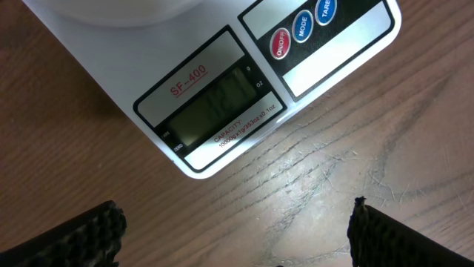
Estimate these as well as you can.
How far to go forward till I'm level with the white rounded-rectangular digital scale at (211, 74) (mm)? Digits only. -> 60
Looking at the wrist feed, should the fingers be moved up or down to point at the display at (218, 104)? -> up
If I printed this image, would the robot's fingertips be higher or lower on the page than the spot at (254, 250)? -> higher
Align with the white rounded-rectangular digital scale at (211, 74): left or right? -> left
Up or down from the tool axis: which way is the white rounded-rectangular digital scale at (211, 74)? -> up
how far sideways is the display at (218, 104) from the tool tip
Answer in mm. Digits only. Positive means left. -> 11
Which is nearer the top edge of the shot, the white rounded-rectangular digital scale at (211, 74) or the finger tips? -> the white rounded-rectangular digital scale at (211, 74)
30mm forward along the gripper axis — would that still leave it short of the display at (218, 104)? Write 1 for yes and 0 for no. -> 1
